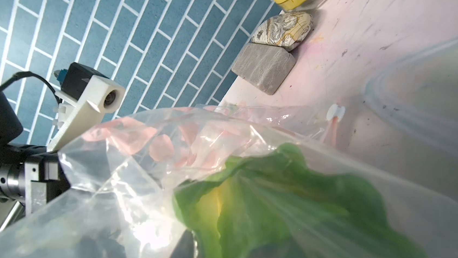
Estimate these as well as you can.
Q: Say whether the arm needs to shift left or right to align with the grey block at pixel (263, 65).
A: right
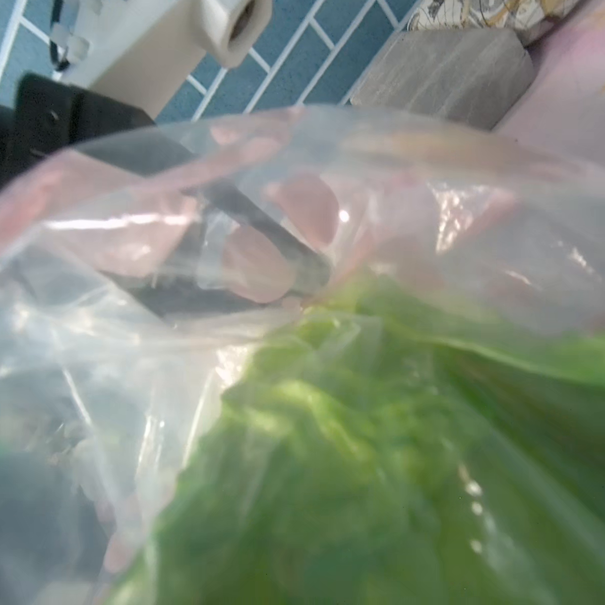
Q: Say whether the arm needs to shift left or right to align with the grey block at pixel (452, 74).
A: right
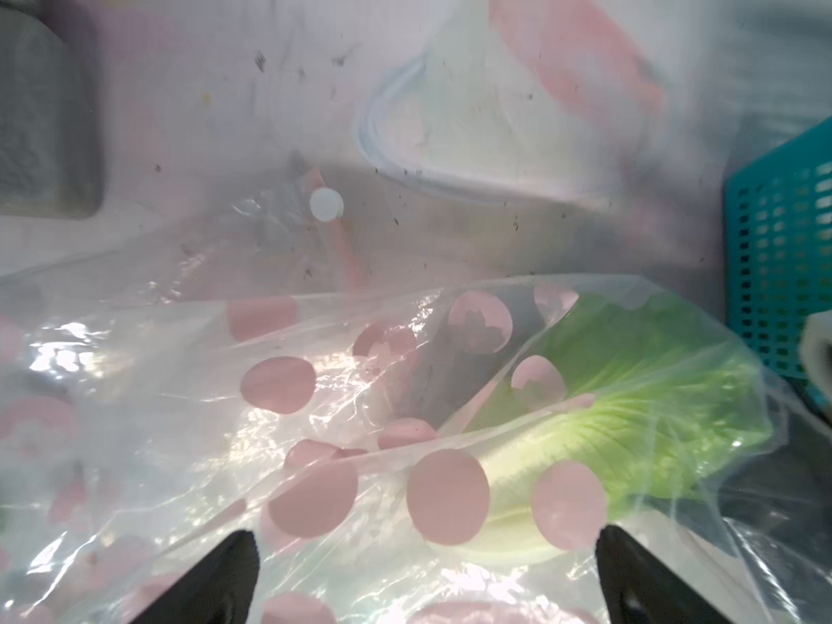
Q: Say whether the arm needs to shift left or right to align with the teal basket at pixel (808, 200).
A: right
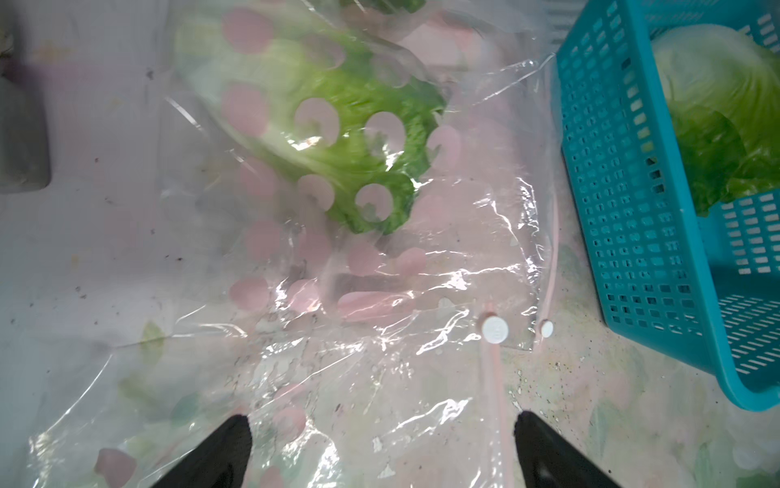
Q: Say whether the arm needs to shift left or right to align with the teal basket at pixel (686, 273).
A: right
